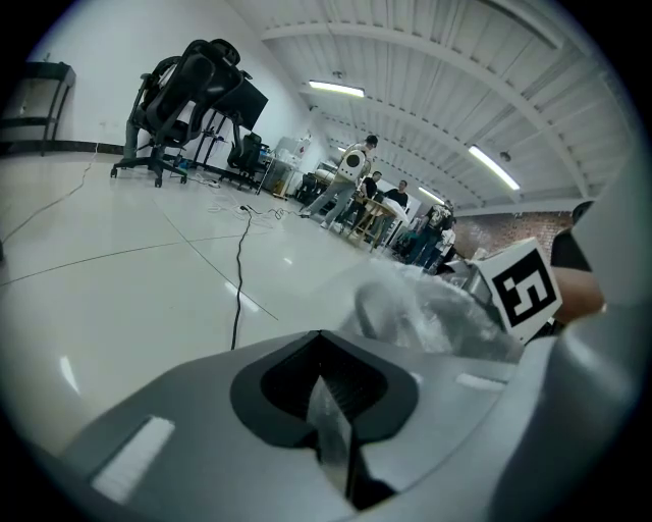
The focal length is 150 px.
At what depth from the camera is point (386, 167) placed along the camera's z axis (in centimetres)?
485.8

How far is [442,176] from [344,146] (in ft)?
11.693

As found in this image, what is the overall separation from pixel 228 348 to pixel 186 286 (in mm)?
204

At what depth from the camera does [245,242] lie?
710mm

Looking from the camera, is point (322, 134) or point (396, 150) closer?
point (396, 150)

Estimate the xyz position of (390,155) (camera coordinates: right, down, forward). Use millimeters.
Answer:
(2189, -3309, 4164)

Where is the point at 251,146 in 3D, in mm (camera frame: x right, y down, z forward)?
(-1470, -2322, 2601)

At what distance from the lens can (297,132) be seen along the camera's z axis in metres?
3.595

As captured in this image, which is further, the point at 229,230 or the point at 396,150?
the point at 396,150

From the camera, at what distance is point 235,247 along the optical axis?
62.6 centimetres

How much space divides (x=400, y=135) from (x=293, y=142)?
105.88 inches

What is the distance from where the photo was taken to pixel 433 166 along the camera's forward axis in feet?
11.028

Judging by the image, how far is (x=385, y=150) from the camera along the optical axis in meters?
4.061

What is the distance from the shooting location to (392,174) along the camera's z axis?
15.868ft

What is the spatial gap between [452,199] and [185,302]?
6.477 m

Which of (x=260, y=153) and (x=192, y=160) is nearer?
(x=192, y=160)

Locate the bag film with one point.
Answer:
[333, 407]

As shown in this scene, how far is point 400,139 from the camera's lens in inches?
123.70
